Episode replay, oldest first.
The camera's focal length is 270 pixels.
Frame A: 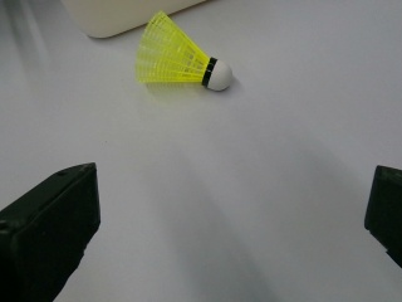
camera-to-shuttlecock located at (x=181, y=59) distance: 235mm
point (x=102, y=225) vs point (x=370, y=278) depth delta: 33mm
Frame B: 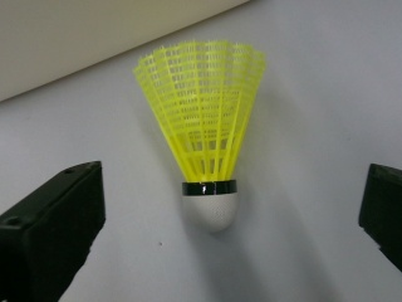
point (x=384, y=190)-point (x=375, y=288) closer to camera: point (x=384, y=190)
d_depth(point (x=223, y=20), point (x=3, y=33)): 55mm
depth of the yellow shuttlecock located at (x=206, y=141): 121mm
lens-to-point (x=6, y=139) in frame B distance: 177mm
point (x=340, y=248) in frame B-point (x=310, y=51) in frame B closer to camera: point (x=340, y=248) in frame B
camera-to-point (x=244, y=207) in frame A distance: 196mm
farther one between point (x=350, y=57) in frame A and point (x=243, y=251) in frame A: point (x=350, y=57) in frame A
